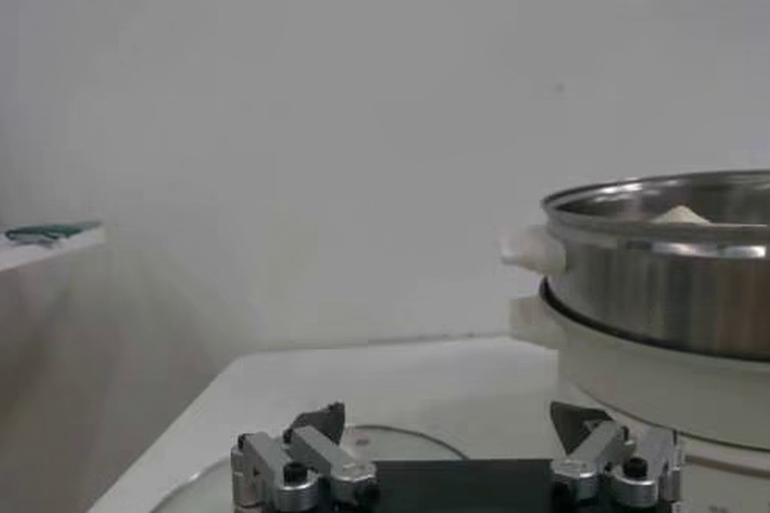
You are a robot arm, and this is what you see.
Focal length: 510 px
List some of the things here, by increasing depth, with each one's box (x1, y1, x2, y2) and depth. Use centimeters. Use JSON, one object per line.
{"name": "beige object", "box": [652, 206, 711, 225], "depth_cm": 44.0}
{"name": "green object", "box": [5, 221, 100, 245], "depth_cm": 54.1}

